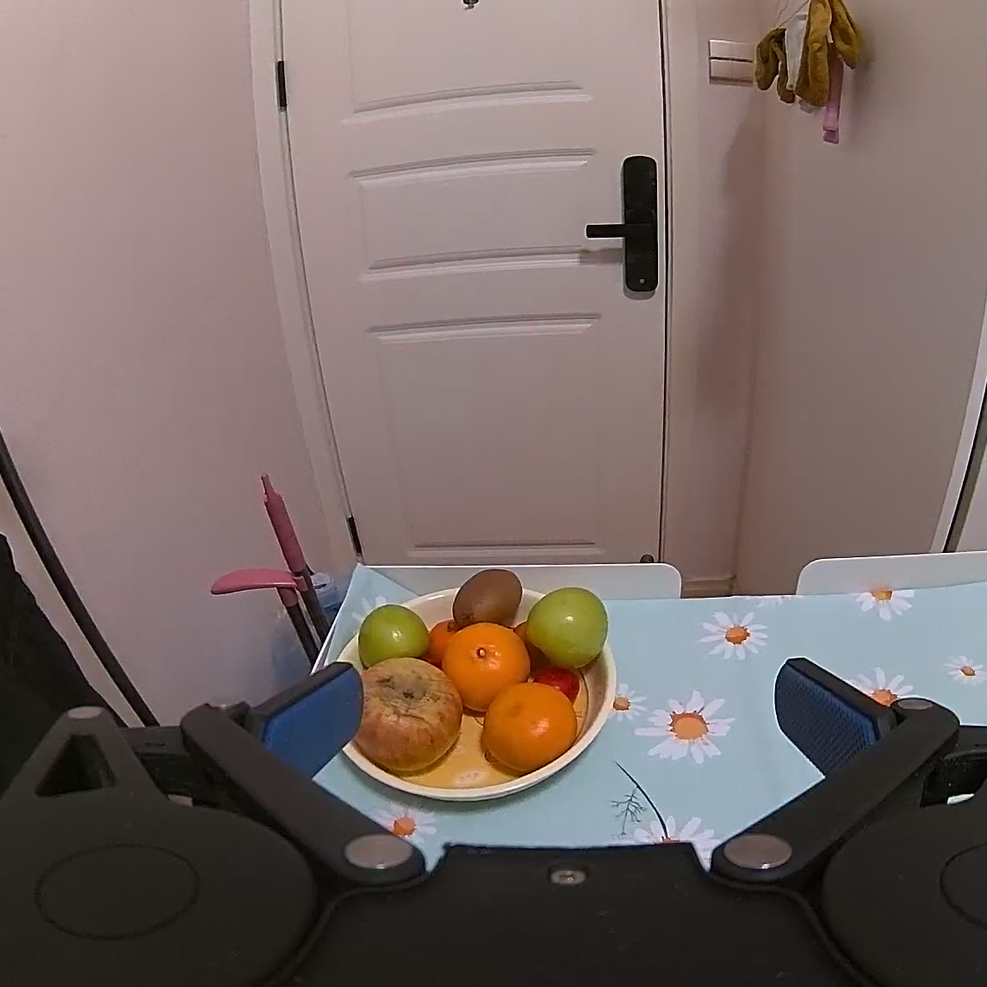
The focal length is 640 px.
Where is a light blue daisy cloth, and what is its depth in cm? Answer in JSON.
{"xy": [691, 759], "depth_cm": 40.0}
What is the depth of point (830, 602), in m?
0.521
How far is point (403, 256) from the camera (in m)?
1.202
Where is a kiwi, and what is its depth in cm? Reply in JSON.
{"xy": [489, 595], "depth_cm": 45.3}
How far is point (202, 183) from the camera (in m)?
0.886
